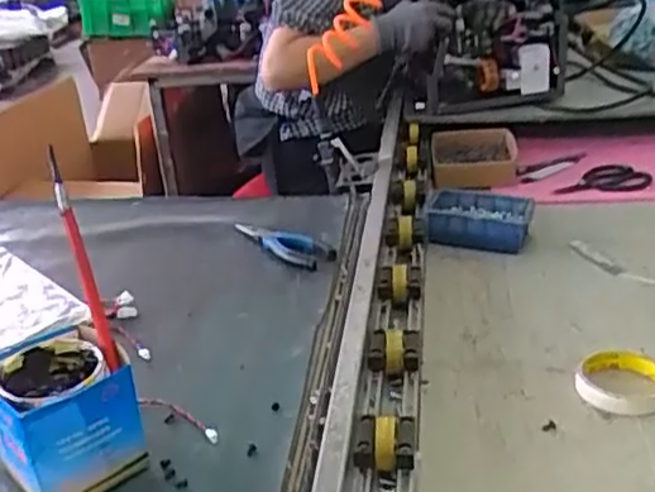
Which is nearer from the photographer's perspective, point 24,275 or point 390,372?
point 390,372

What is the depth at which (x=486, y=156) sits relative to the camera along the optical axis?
56.39 inches

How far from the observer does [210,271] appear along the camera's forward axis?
3.081 ft

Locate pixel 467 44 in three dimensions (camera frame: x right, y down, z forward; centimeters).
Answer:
(26.3, -37.9, 150.2)

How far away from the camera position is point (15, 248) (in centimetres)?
103.1

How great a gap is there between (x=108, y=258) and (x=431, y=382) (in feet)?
1.445

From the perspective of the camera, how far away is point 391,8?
1422 mm

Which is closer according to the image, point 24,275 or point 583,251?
point 24,275

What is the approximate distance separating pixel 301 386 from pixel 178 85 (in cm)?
139.5

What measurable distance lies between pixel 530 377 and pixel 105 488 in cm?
46.2

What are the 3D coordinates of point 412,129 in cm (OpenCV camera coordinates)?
(15.7, -21.4, 146.3)

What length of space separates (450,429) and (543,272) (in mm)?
340

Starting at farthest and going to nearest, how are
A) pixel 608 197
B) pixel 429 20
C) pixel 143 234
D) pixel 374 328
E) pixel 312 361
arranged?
1. pixel 429 20
2. pixel 608 197
3. pixel 143 234
4. pixel 374 328
5. pixel 312 361

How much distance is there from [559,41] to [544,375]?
0.859 metres

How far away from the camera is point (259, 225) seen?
41.15 inches

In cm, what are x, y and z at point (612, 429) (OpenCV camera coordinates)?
(27.3, 17.6, 77.2)

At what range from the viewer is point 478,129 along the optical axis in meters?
1.464

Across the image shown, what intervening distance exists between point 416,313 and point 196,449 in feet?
1.179

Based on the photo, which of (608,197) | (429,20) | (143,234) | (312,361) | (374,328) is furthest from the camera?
(429,20)

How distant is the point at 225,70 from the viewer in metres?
1.885

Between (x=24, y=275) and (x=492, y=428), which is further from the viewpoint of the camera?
(x=24, y=275)

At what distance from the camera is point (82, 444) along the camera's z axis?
23.25 inches

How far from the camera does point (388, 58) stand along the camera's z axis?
147.6cm
